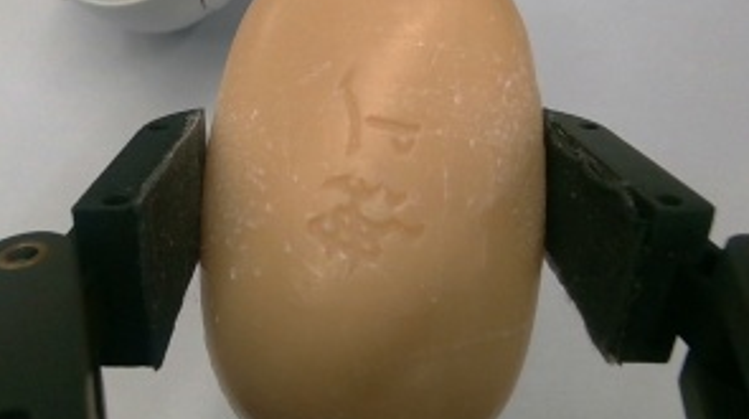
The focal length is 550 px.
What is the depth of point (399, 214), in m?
0.082
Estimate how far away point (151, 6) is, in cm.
17.8
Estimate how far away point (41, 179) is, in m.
0.215
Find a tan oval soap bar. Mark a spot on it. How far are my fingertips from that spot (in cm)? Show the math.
Where the fingertips would meet: pixel (357, 138), depth ≈ 10.8 cm
Tan oval soap bar: pixel (374, 191), depth ≈ 8.3 cm
Ahead = object depth - fingertip depth = 8.3 - 10.8 = -2.5 cm
Right of the fingertips ≈ 0.2 cm
Down from the fingertips ≈ 0.9 cm
Total distance = √(ahead² + right² + down²) = √((-2.5)² + 0.2² + 0.9²) = 2.7 cm
